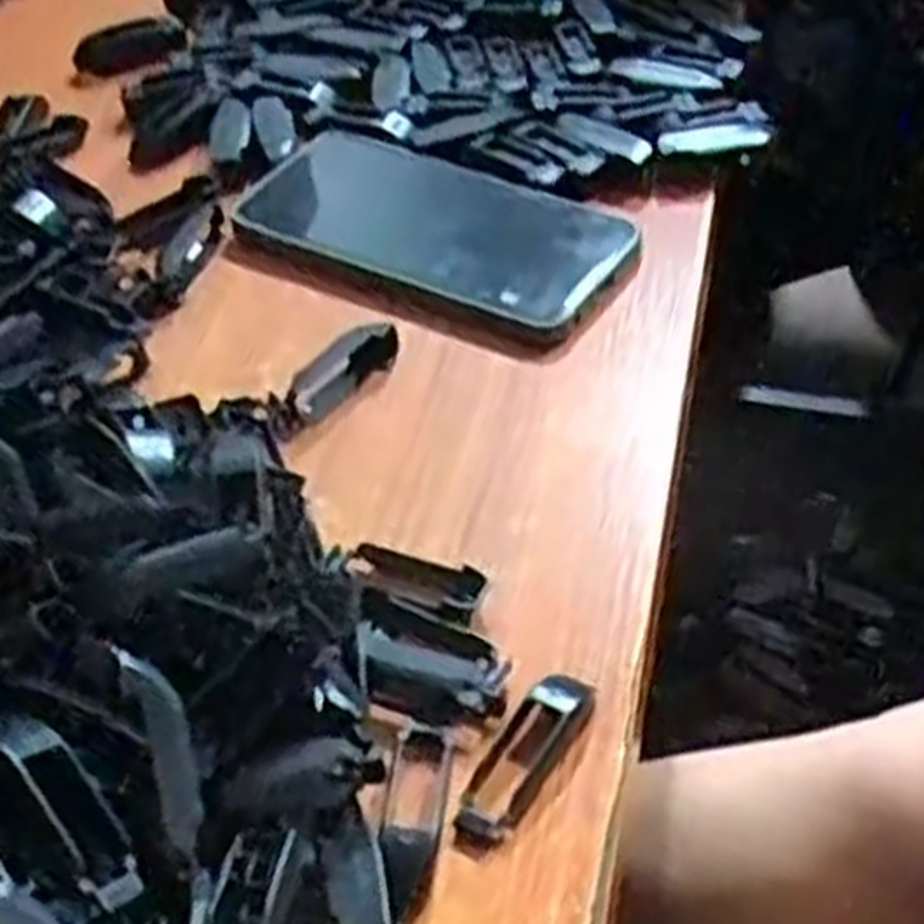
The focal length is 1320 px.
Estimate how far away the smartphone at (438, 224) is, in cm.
54.9
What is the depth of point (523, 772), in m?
0.367
